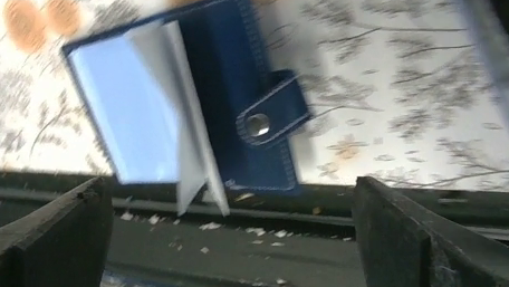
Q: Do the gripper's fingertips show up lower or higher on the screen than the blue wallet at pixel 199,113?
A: Lower.
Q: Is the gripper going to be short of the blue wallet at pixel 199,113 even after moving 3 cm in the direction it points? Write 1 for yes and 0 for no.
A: 1
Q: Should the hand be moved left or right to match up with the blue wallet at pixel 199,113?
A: Left.
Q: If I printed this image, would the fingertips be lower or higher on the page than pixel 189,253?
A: Higher.
